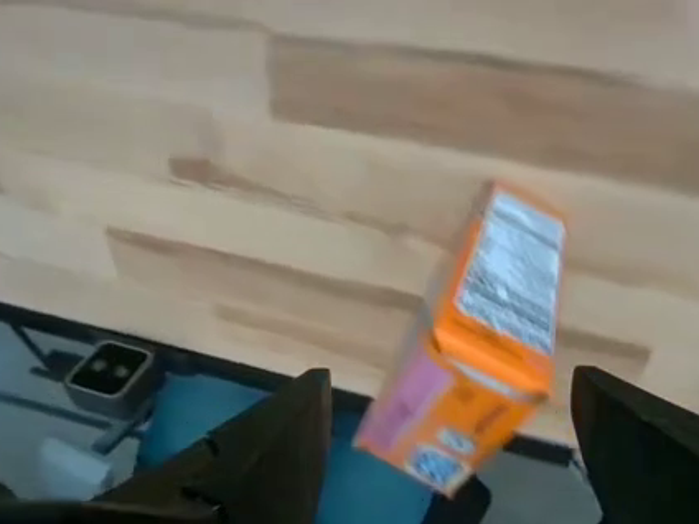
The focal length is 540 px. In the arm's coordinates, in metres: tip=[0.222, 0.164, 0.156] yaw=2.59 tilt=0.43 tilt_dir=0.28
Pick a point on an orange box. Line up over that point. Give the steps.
Orange box: pixel (472, 345)
Spot straight below the gripper: (543, 114)
Error right in the image ≈ -0.004 m
Error up in the image ≈ -0.033 m
Image right, in the arm's axes = (cos(yaw), sin(yaw)) = (cos(2.59), sin(2.59)) = (-0.852, 0.524)
Image up, in the arm's axes = (-sin(yaw), cos(yaw)) = (-0.524, -0.852)
Move = error right * image right + error up * image up = -0.004 * (-0.852, 0.524) + (-0.033) * (-0.524, -0.852) = (0.021, 0.026) m
New position = tip + move = (0.222, 0.164) + (0.021, 0.026) = (0.243, 0.190) m
Distance to move = sqrt(0.021^2 + 0.026^2) = 0.033 m
Already lined up (within 0.02 m)? 0.033 >= 0.02, so no
